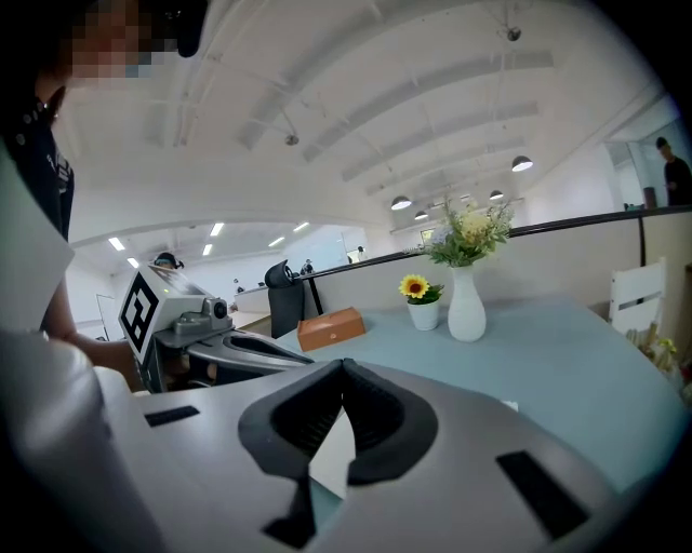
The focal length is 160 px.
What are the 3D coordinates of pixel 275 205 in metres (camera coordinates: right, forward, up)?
(-1.300, 2.755, 1.386)

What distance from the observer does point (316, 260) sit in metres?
5.245

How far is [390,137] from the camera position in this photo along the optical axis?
2888mm

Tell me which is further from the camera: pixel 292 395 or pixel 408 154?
pixel 408 154

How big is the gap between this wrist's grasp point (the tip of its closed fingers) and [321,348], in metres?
0.487

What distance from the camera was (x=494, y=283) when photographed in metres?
0.489

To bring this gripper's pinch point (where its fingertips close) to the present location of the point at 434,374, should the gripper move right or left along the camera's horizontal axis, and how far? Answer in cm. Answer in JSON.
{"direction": "right", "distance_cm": 19.8}

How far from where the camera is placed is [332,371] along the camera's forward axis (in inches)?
3.58

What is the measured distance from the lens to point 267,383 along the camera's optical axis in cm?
6.7

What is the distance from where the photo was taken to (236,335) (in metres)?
0.146

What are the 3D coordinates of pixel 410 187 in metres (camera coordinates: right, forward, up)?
(2.114, 4.653, 2.997)

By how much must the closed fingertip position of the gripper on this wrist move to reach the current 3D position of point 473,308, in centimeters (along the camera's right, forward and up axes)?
(32.3, 23.2, -1.7)

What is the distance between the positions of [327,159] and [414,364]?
4.315m

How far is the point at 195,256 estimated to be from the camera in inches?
141.21

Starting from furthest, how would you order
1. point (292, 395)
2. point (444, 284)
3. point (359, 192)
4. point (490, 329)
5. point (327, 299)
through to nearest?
1. point (359, 192)
2. point (327, 299)
3. point (444, 284)
4. point (490, 329)
5. point (292, 395)

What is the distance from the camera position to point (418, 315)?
1.588ft

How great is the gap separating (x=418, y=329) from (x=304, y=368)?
1.656ft

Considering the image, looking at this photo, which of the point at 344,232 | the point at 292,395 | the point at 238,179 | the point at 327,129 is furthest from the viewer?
the point at 344,232

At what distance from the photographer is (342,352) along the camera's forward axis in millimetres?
490

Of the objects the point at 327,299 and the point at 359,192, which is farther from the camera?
the point at 359,192

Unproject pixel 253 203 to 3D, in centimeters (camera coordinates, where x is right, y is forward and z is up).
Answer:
(-155.6, 242.2, 130.4)

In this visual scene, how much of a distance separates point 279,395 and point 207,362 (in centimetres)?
8.4

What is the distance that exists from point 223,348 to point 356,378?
10.8 centimetres

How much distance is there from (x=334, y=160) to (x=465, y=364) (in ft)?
14.526

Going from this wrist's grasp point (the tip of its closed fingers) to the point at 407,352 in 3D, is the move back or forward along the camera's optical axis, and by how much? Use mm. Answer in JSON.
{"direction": "forward", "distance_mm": 297}

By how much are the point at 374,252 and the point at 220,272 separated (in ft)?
15.972

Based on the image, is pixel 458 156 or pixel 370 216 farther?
pixel 370 216
